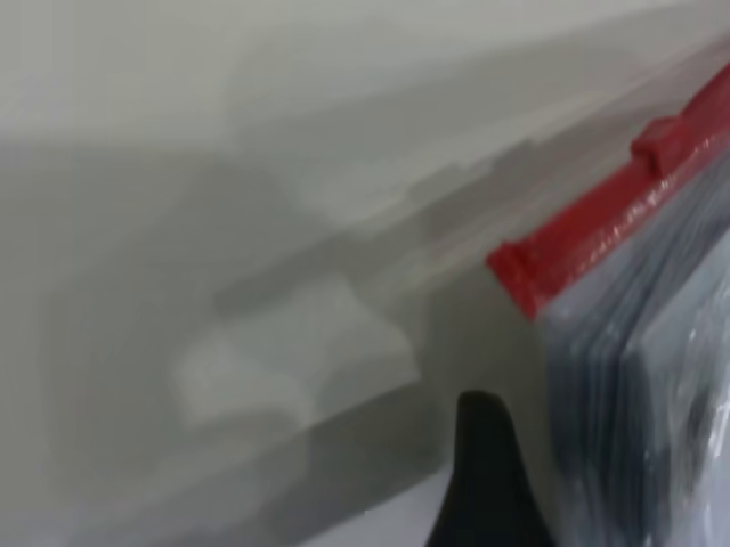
viewer distance to the point at (204, 513) (m) ... 0.121
est. distance the point at (200, 398) to the point at (62, 441) (m) ... 0.022
estimated depth of the point at (197, 30) (m) ... 0.121
depth of the point at (179, 382) (m) ... 0.119
sensor-to-point at (200, 398) distance (m) ... 0.121
range to the point at (64, 464) (m) ... 0.110
